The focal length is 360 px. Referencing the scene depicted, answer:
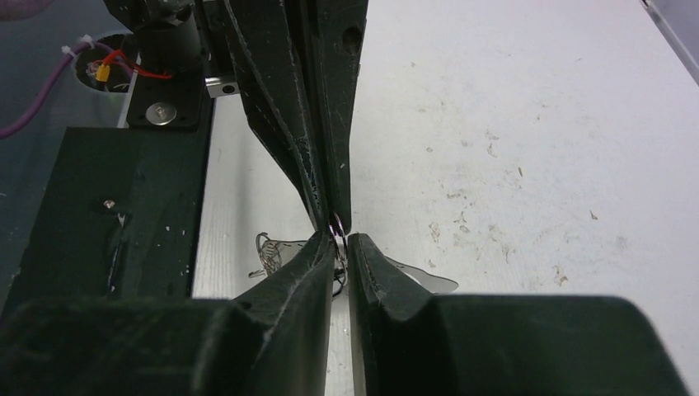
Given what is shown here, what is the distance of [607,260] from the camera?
37.6 centimetres

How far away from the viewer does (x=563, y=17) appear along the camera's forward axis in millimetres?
585

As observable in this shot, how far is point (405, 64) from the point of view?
47.5 cm

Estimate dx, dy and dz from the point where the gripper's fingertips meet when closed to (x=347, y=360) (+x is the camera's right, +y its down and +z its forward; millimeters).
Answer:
(3, 116, 144)

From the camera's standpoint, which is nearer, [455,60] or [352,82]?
[352,82]

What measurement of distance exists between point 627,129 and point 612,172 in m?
0.091

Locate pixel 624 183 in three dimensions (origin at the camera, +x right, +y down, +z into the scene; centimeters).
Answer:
(33.8, -1.7, 43.1)

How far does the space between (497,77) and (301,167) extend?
438mm

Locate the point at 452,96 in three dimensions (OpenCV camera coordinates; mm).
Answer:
(135, -130, 459)

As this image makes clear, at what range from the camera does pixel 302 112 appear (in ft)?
0.449

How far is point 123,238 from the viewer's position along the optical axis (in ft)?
1.024

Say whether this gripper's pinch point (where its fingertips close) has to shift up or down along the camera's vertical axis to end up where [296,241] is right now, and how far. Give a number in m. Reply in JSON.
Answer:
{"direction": "down", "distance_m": 0.022}

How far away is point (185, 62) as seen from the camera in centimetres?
38.9

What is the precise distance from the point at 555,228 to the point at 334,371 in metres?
0.277

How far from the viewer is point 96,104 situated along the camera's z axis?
1.228 ft

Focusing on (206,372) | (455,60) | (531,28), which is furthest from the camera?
(531,28)

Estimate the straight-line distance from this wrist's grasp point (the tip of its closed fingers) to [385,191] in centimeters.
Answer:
23.2

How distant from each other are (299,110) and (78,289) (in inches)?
10.74

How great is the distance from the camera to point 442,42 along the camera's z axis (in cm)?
50.8

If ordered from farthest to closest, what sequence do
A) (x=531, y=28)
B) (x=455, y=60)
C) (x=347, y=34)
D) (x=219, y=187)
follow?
(x=531, y=28)
(x=455, y=60)
(x=219, y=187)
(x=347, y=34)

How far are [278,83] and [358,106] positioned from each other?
0.305 m

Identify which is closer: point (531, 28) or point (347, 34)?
point (347, 34)

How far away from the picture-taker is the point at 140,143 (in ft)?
1.175

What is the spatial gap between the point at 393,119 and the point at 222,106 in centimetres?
19.7

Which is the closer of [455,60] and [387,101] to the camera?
[387,101]

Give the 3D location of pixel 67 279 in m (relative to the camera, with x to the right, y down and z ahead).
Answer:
(-0.229, 0.067, 0.289)

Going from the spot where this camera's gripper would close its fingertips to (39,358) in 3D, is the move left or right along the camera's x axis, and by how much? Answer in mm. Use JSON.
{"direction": "left", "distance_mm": 24}
